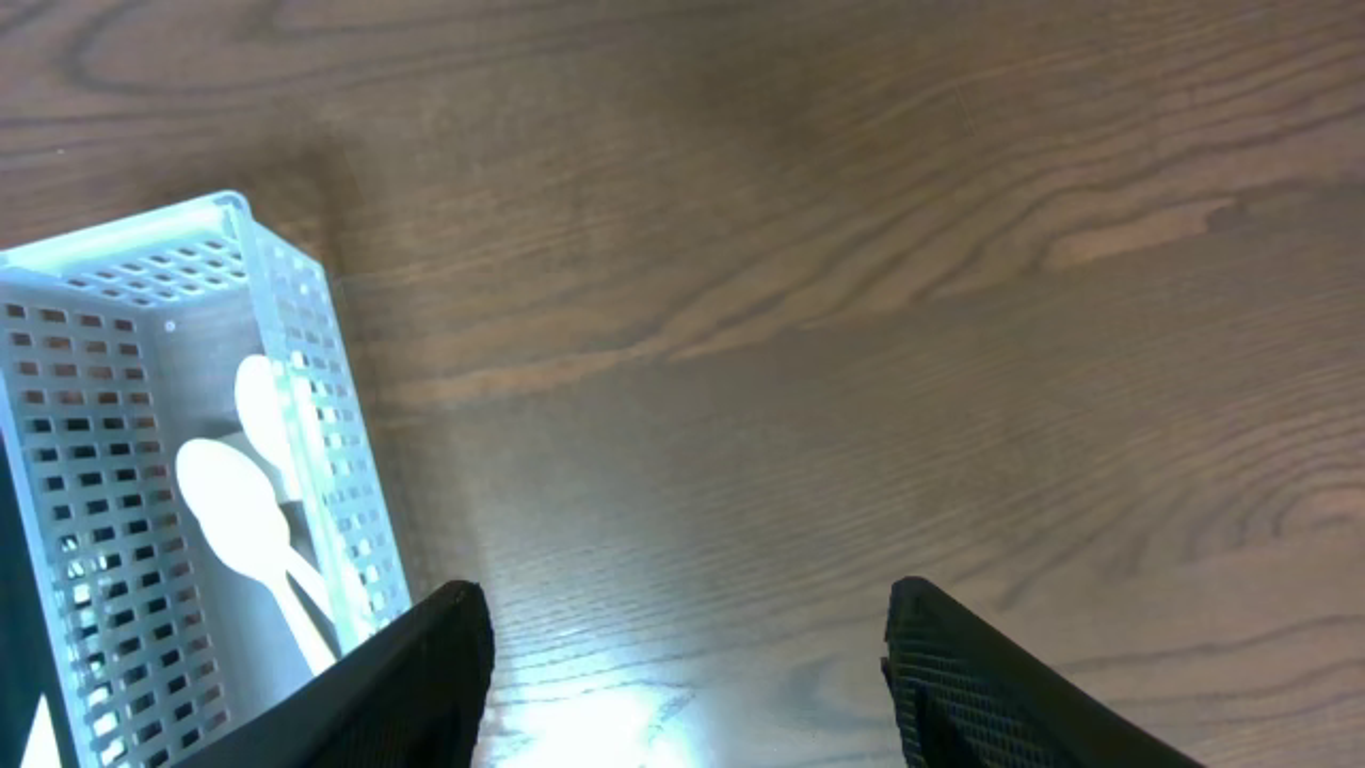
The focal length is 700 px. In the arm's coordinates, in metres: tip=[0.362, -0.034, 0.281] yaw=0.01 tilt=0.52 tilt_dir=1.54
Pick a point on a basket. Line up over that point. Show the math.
Basket: at (150, 297)
Where the gripper would land: (666, 492)
Offset right in the image ~ -0.277 m
Offset up in the image ~ 0.104 m
Image right, in the arm's axes = (cos(yaw), sin(yaw)) = (cos(0.01), sin(0.01)) = (1.000, 0.010)
Image up, in the arm's axes = (-sin(yaw), cos(yaw)) = (-0.010, 1.000)
Move = offset right * image right + offset up * image up = -0.277 * (1.000, 0.010) + 0.104 * (-0.010, 1.000) = (-0.278, 0.101) m
Goal = tip + move = (0.362, -0.034) + (-0.278, 0.101) = (0.084, 0.067) m
Length of the move = sqrt((-0.278)**2 + 0.101**2) = 0.296 m
Lined up already (within 0.02 m)? 0.296 >= 0.02, so no
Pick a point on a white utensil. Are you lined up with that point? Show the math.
White utensil: at (225, 483)
Where the gripper would land: (666, 492)
Offset right in the image ~ -0.234 m
Offset up in the image ~ 0.005 m
Image right, in the arm's axes = (cos(yaw), sin(yaw)) = (cos(0.01), sin(0.01)) = (1.000, 0.010)
Image up, in the arm's axes = (-sin(yaw), cos(yaw)) = (-0.010, 1.000)
Move = offset right * image right + offset up * image up = -0.234 * (1.000, 0.010) + 0.005 * (-0.010, 1.000) = (-0.234, 0.003) m
Goal = tip + move = (0.362, -0.034) + (-0.234, 0.003) = (0.128, -0.031) m
Length of the move = sqrt((-0.234)**2 + 0.003**2) = 0.234 m
Lined up (within 0.02 m)? 0.234 >= 0.02, so no
